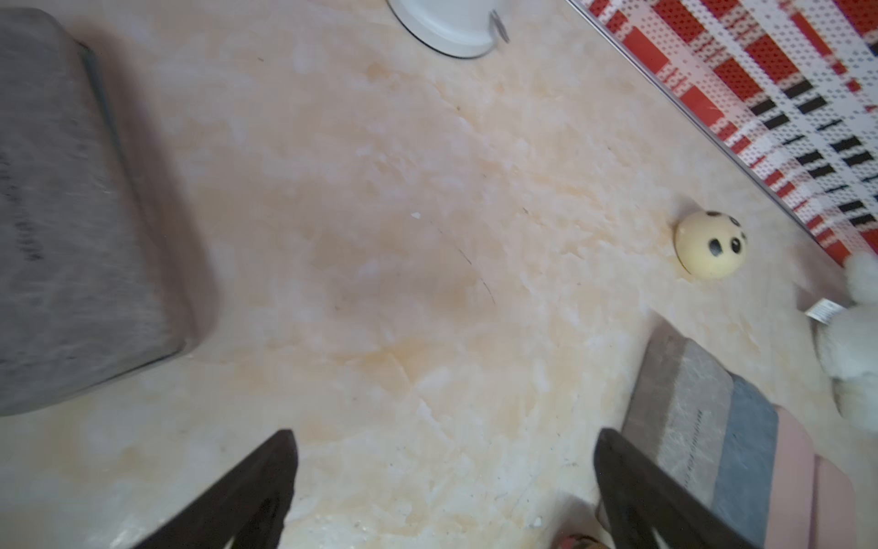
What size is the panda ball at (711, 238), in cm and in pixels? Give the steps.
Physical size ≈ 6.4 cm
Edges: (711, 211), (711, 278)
Size in pixels = 278 − 211 = 67 px
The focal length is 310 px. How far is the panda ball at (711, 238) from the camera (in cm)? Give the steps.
Distance = focal length × physical size / size in pixels = 310 × 6.4 / 67 = 29.6 cm
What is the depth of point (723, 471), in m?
0.24
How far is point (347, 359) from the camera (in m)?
0.19
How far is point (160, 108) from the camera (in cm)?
18.0
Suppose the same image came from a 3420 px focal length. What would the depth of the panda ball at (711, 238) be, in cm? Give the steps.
Distance = focal length × physical size / size in pixels = 3420 × 6.4 / 67 = 326.7 cm
